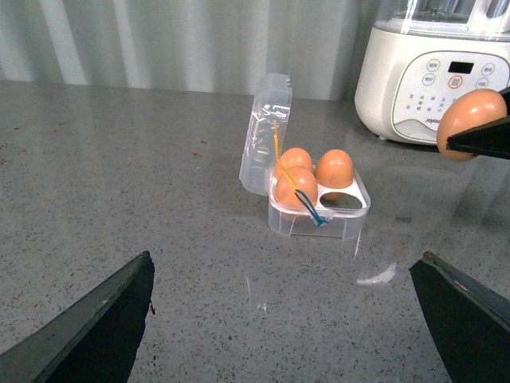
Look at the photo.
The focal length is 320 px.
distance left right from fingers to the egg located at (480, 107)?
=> right 16.0 cm
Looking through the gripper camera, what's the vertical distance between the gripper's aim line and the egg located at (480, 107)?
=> up 1.0 cm
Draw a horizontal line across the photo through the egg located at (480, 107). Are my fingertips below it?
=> yes
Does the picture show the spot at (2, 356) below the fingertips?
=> yes
